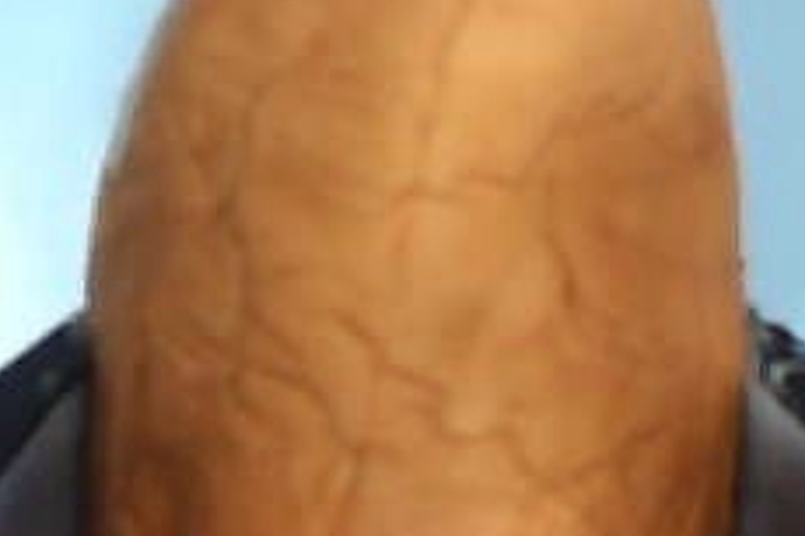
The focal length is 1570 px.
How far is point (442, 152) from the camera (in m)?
0.105
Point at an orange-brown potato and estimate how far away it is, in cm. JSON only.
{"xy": [421, 268], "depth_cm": 10.3}
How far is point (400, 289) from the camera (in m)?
0.103
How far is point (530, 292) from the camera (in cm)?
10.3
